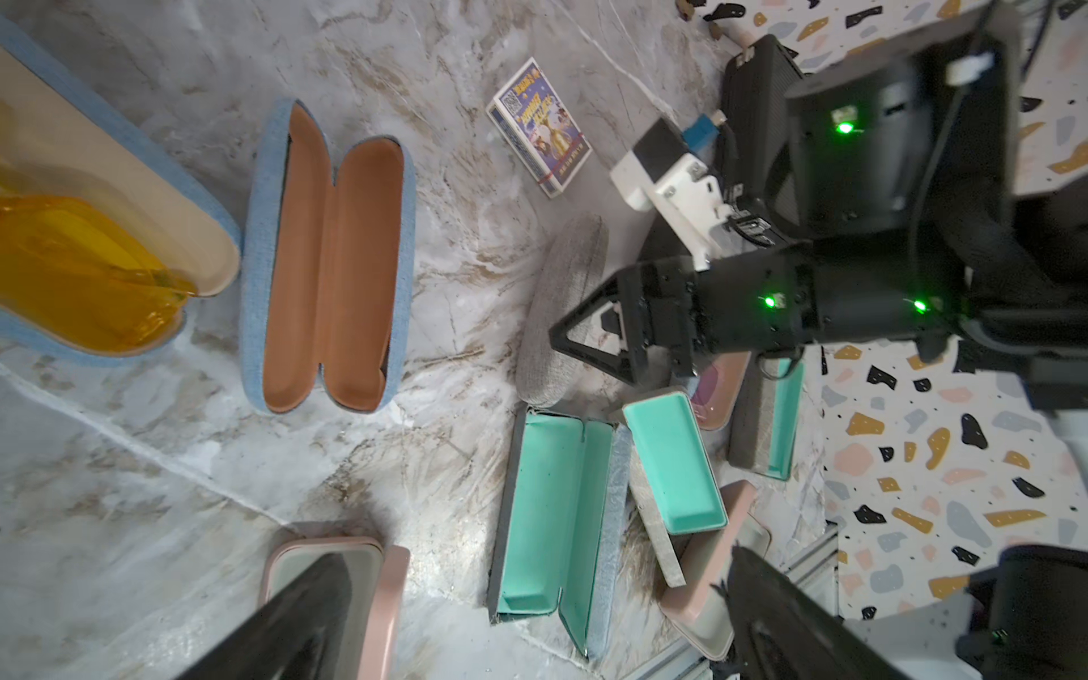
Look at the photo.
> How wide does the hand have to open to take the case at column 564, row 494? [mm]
Roughly 97 mm.
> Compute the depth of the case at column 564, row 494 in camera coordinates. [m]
Roughly 0.339 m.
